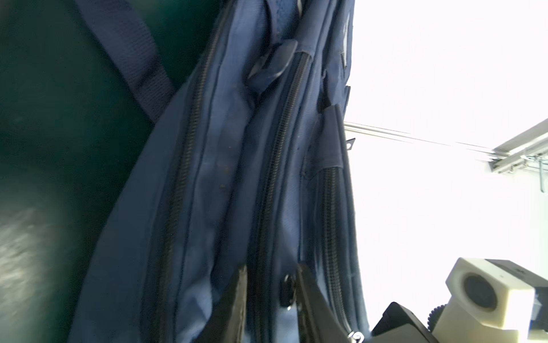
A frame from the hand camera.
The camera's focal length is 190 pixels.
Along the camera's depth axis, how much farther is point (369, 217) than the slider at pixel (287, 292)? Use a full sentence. Taking the slider at pixel (287, 292) as the reference, point (369, 217) is farther away by 66.8 centimeters.
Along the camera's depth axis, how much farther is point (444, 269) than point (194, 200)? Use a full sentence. Taking point (194, 200) as the reference, point (444, 269) is farther away by 54.4 centimeters.
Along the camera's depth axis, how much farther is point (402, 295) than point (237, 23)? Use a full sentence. Taking point (237, 23) as the reference, point (402, 295) is farther away by 55.6 centimeters.
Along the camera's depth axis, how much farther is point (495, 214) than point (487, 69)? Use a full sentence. Taking point (487, 69) as the reference, point (495, 214) is farther away by 14.1 centimeters.
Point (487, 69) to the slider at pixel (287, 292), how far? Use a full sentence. In the real scene, point (487, 69) and the slider at pixel (287, 292) are separated by 73.8 centimeters, point to point.
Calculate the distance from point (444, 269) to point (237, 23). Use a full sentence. The segment joining point (444, 269) and point (237, 23) has a length of 87.6 centimeters.
